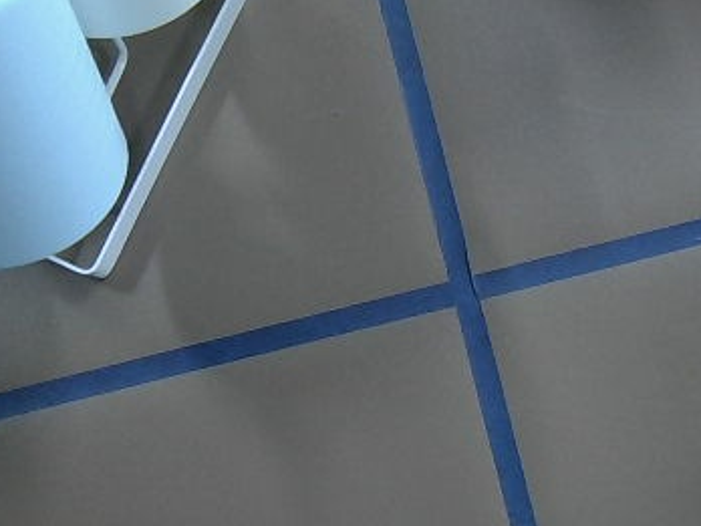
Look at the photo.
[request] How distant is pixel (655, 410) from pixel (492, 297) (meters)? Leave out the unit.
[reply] 0.075
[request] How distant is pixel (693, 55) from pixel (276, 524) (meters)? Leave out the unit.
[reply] 0.240
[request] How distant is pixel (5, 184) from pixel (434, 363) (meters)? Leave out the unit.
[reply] 0.164
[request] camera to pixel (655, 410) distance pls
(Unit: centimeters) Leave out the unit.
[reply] 34.2
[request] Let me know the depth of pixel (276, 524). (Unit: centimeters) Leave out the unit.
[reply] 34.9
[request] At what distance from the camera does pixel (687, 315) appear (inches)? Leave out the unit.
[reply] 13.6
